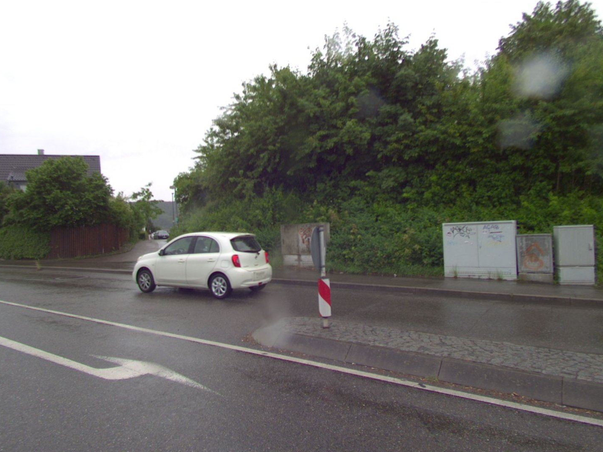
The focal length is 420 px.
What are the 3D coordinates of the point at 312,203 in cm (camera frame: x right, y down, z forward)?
(44, -94, 1798)

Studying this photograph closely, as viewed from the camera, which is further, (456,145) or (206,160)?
(206,160)

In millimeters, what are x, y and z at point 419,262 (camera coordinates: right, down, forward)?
(3543, 1065, 13201)

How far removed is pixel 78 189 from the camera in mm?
21549

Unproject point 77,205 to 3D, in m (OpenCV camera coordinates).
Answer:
(-11.85, -1.08, 21.27)

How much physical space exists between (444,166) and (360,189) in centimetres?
304

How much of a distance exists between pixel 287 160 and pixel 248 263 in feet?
34.4

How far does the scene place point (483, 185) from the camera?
1572 centimetres

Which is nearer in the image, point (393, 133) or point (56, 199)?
point (393, 133)

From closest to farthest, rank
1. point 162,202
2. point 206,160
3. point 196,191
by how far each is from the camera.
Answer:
point 206,160 → point 196,191 → point 162,202

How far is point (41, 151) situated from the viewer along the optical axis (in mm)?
38212

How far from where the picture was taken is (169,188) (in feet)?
91.4

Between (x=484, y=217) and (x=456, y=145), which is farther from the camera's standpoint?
(x=456, y=145)

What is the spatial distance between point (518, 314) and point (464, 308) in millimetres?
1294

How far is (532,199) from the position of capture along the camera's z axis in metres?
14.5

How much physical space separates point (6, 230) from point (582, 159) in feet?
87.6

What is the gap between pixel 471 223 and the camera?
12274 mm

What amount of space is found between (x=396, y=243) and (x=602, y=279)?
16.9 ft

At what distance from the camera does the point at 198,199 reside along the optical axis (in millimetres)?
31362

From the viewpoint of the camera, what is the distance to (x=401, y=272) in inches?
519

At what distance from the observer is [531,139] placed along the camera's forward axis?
14.3m

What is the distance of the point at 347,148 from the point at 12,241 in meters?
19.1

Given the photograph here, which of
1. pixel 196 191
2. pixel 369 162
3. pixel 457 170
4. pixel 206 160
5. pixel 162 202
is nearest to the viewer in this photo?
pixel 457 170
